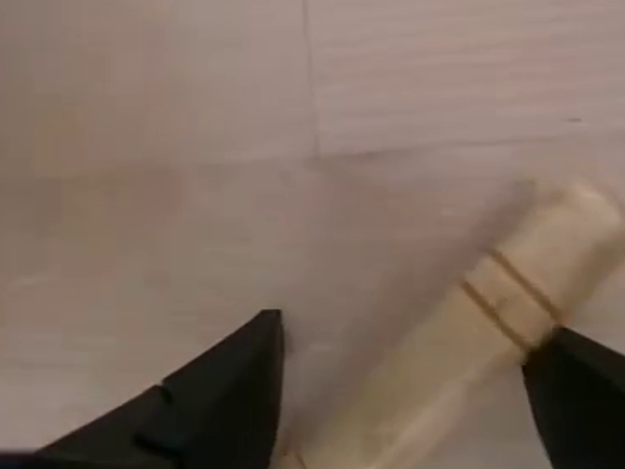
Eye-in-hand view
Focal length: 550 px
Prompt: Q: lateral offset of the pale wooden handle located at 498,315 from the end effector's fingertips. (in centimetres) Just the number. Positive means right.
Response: 1.2

